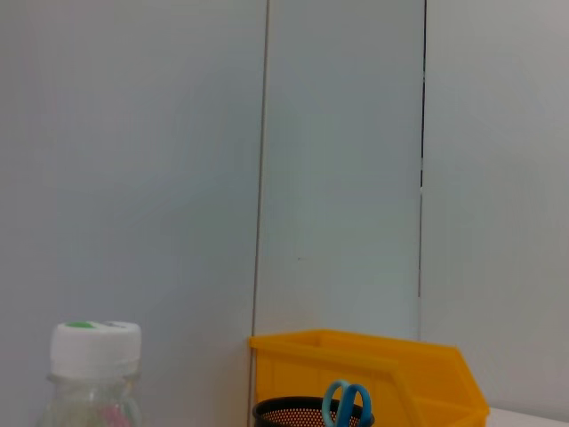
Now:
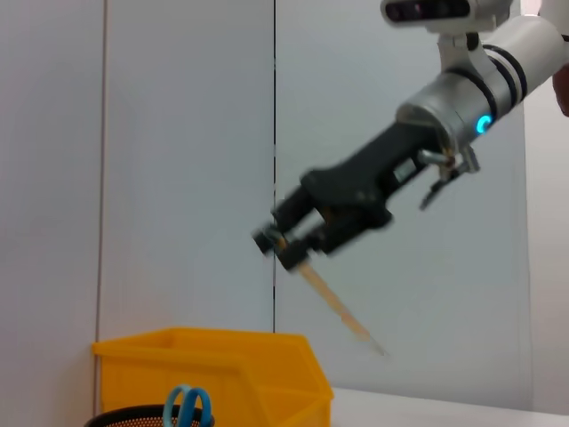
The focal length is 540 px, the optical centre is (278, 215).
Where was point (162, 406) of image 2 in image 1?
[320, 399]
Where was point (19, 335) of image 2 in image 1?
[189, 324]
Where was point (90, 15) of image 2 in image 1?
[253, 32]
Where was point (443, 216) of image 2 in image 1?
out of view
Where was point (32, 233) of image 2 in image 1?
[202, 232]
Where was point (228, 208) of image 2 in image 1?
[374, 214]
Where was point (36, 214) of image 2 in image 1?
[205, 215]
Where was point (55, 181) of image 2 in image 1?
[221, 185]
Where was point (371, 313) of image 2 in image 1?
[528, 330]
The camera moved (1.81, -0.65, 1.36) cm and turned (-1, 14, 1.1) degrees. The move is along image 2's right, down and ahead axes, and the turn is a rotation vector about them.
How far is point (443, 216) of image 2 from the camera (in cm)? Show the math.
Same point in image 1: out of view, so can't triangulate
Depth ≈ 83.0 cm
